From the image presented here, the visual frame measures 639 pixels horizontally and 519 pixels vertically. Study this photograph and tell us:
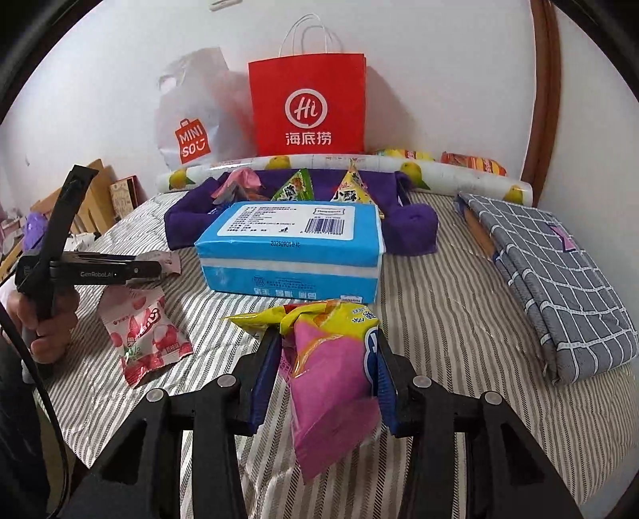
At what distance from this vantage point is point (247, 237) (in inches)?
7.47

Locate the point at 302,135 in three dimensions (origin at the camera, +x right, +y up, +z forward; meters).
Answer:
(-0.046, 0.271, 0.446)

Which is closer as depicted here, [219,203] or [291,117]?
[219,203]

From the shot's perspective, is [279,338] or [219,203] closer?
[279,338]

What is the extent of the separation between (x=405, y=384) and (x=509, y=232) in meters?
0.287

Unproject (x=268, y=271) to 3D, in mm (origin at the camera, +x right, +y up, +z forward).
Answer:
(-47, -2, 197)

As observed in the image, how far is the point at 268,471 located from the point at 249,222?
19.5 centimetres

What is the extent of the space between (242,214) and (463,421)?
23.2 cm

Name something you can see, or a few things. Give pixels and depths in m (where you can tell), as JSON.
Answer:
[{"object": "purple tray", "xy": [411, 227], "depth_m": 0.255}, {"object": "blue tissue pack", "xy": [291, 251], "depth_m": 0.184}, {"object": "red paper bag", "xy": [307, 107], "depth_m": 0.403}, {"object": "white Miniso bag", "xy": [191, 119], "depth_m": 0.403}, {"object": "folded grey checked cloth", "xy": [547, 271]}]

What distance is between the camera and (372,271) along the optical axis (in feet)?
0.603

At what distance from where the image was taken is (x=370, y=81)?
0.434 m

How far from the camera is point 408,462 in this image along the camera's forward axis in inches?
4.26

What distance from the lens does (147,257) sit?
24.2 cm

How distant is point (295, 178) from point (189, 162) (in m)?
0.347

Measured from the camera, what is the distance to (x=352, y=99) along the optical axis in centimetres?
38.2

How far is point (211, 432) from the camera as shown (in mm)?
50

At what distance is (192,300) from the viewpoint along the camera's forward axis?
21.2cm

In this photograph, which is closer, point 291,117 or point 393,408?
point 393,408
